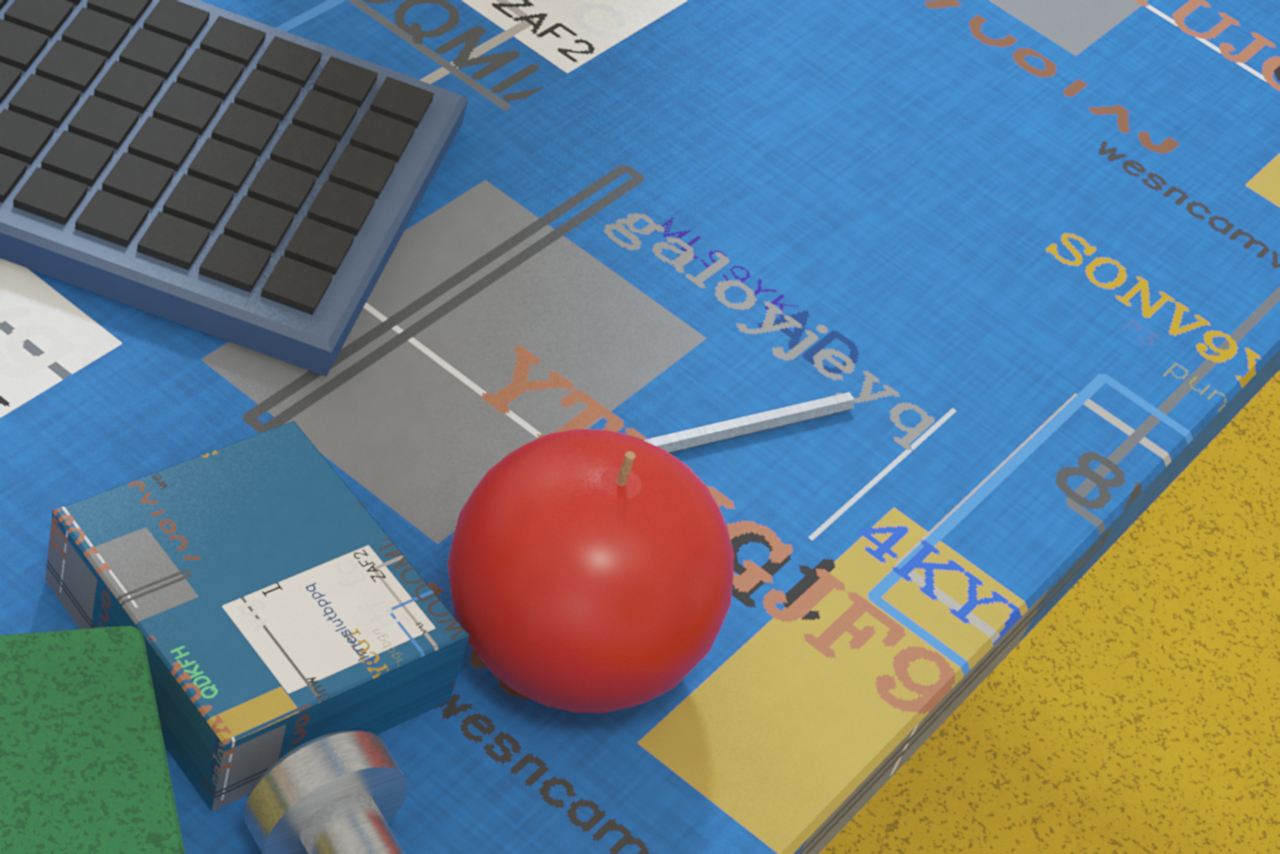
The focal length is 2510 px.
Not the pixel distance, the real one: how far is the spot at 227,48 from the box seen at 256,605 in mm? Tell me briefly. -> About 235 mm, straight-line.
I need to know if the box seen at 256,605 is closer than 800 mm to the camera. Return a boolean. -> True
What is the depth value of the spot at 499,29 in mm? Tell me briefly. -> Estimated at 856 mm.
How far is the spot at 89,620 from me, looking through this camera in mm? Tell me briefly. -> It's 634 mm away.
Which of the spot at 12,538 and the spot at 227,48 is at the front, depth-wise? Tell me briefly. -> That would be the spot at 12,538.
